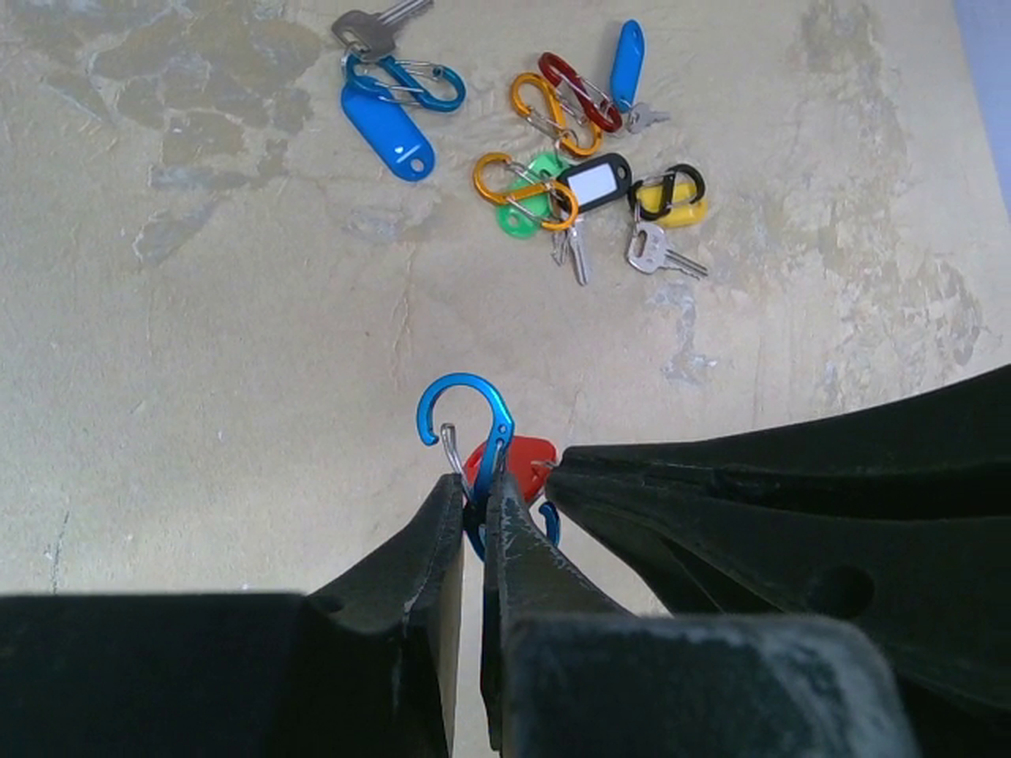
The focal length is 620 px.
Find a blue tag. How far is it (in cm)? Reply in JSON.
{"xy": [384, 122], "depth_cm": 25.8}
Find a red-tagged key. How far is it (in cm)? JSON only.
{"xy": [531, 454], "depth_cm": 15.5}
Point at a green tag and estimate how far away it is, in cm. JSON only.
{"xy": [545, 166], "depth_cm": 29.0}
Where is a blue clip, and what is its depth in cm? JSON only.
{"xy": [405, 71], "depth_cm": 26.0}
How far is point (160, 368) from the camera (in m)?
0.219
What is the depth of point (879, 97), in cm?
41.2
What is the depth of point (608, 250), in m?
0.308
